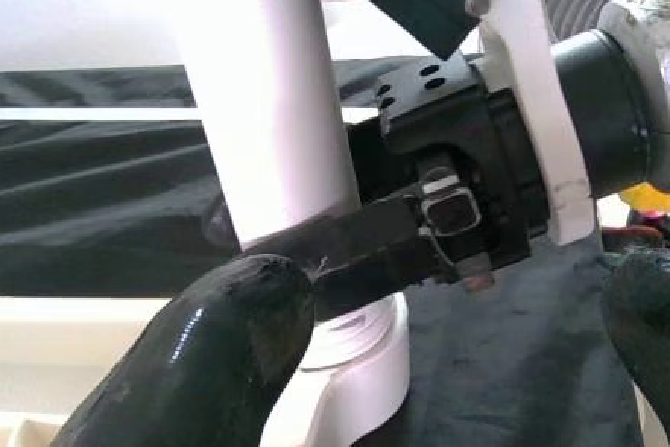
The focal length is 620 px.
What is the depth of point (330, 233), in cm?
15.9
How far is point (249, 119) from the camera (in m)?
0.16
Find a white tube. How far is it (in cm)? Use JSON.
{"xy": [248, 17], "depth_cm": 14.6}
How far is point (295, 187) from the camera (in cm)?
16.4
